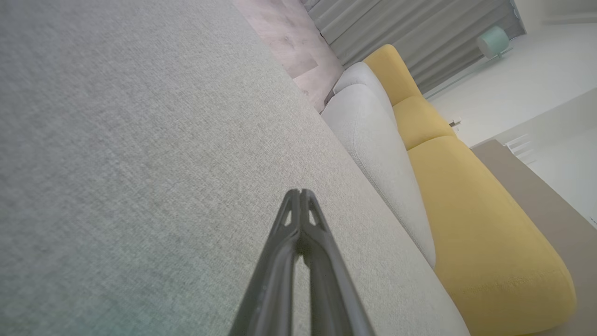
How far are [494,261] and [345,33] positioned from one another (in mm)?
3364

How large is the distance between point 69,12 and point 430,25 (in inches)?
150.71

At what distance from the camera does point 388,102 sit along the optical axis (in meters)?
2.021

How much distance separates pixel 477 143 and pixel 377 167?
5.114 feet

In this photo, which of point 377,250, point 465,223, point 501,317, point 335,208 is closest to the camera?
point 335,208

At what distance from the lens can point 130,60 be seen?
14.2cm

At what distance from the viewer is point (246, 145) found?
0.188 metres

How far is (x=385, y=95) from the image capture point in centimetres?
202.6

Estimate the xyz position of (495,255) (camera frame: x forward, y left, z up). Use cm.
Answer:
(72.3, -64.6, -25.3)

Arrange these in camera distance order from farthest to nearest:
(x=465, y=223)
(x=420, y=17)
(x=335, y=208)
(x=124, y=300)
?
(x=420, y=17), (x=465, y=223), (x=335, y=208), (x=124, y=300)

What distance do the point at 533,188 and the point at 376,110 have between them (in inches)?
36.60

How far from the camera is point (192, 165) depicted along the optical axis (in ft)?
0.468

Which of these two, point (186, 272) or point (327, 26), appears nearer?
point (186, 272)

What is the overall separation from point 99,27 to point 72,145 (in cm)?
9.0

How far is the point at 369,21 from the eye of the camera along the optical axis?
3026 mm

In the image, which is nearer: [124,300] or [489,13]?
[124,300]

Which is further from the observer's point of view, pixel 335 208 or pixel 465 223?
pixel 465 223

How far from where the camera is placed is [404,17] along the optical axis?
9.549 feet

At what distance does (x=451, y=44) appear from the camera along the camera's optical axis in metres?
2.931

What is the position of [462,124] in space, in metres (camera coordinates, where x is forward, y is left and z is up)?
(2.034, -1.490, 0.489)

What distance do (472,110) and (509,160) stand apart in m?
0.962

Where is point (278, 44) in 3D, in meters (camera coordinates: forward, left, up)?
(1.549, 0.139, 0.920)

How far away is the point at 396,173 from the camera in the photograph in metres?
0.737
